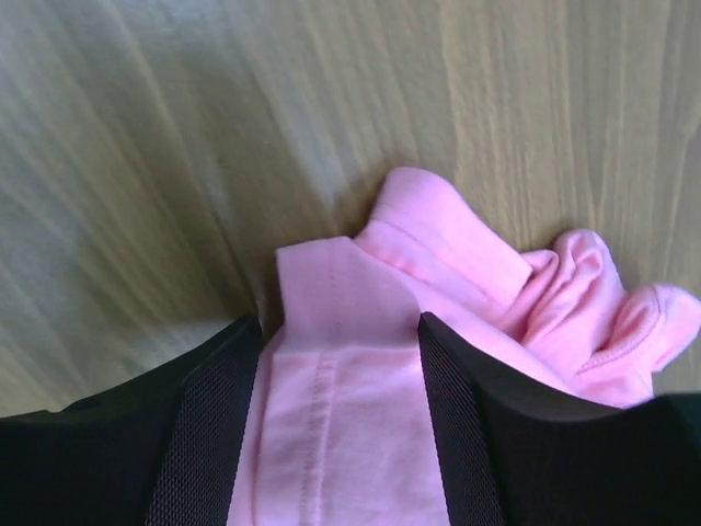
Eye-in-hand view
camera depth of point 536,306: 19.4 cm.
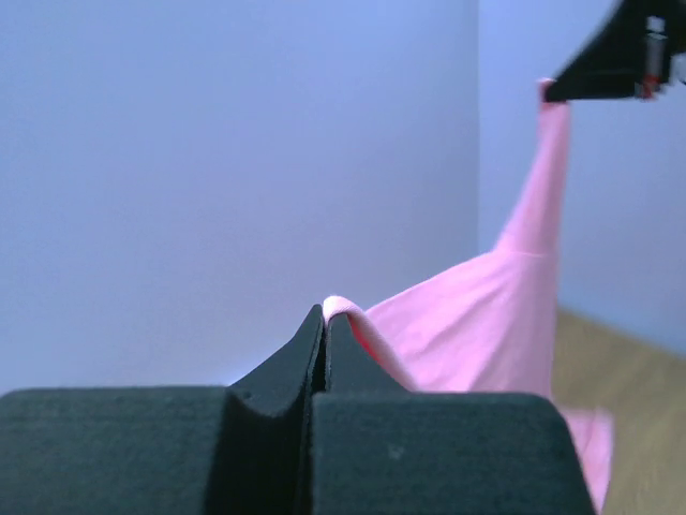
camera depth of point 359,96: 76.0 cm.
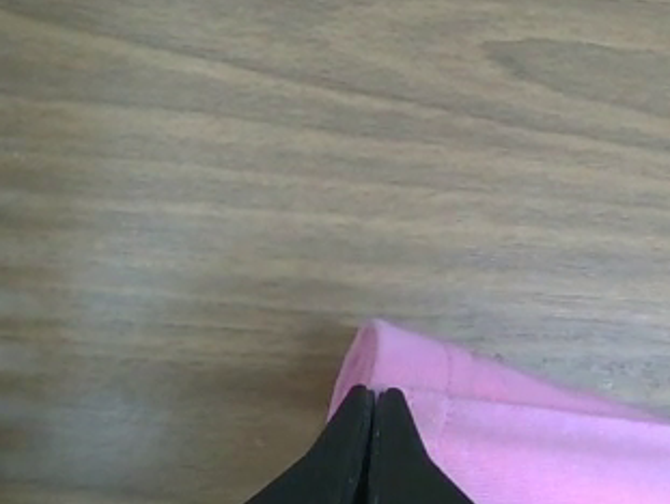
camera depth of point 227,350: 19.8 cm.
